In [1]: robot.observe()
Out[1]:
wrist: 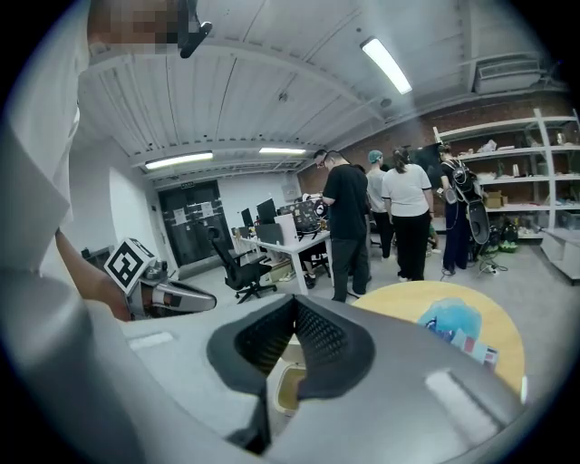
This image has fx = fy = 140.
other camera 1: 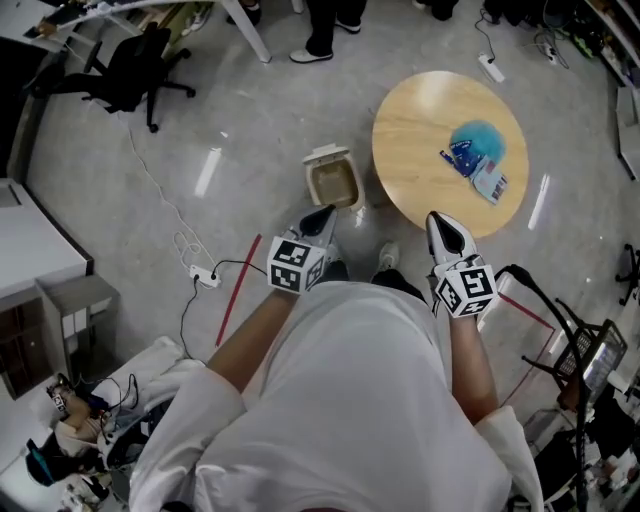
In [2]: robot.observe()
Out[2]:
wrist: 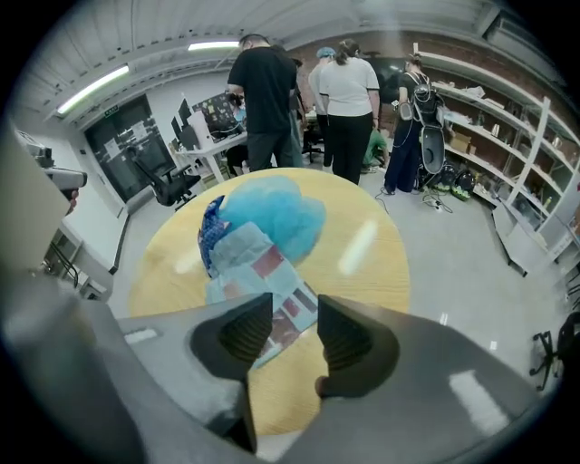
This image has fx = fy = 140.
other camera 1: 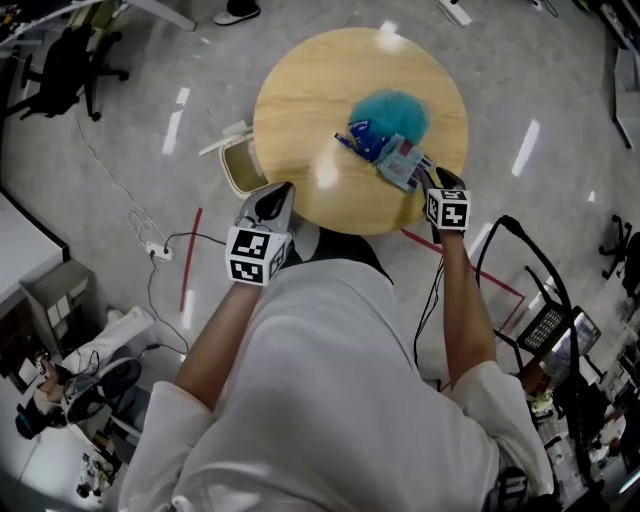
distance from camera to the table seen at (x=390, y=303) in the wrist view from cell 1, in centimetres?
41 cm
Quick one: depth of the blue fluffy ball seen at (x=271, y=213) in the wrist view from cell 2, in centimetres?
19 cm
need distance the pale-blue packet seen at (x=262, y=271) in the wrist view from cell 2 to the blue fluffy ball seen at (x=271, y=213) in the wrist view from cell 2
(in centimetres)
8 cm
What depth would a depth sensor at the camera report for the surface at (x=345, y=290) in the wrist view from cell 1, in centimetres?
121 cm
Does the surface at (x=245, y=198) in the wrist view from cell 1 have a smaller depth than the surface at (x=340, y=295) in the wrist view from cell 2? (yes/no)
No
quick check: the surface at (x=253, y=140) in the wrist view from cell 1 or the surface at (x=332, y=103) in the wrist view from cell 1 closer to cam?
The surface at (x=332, y=103) in the wrist view from cell 1
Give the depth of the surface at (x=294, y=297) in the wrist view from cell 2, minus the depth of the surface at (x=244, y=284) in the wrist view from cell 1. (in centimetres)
-138 cm
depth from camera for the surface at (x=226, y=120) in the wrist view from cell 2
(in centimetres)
98 cm
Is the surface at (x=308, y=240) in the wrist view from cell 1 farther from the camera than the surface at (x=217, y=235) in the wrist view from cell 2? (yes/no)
Yes
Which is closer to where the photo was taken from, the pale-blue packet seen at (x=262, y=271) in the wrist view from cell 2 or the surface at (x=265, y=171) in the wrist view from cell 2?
The pale-blue packet seen at (x=262, y=271) in the wrist view from cell 2
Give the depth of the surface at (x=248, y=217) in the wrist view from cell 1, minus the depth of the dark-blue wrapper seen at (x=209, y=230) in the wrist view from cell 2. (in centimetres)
240 cm
